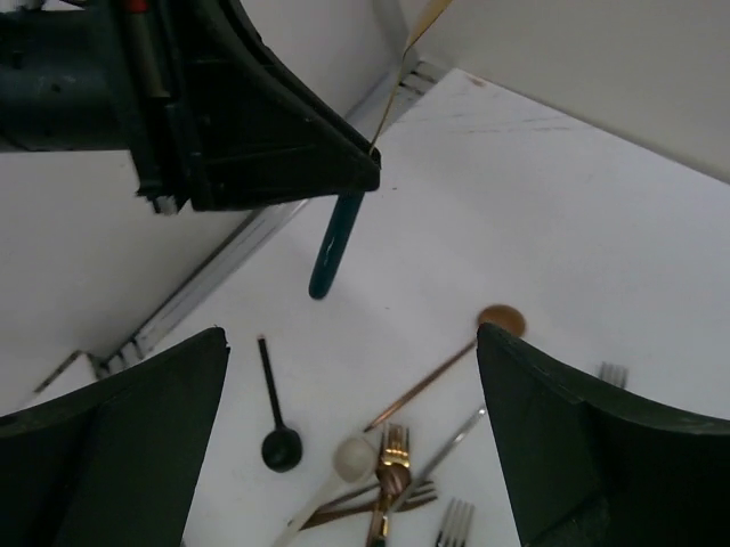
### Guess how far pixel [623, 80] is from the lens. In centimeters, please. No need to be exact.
47

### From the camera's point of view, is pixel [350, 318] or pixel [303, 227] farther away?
pixel [303, 227]

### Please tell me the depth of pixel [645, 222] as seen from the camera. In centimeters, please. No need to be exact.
48

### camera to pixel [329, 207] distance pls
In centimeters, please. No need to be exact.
66

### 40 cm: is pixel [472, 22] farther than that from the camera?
yes

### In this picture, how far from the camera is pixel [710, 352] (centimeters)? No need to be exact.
40

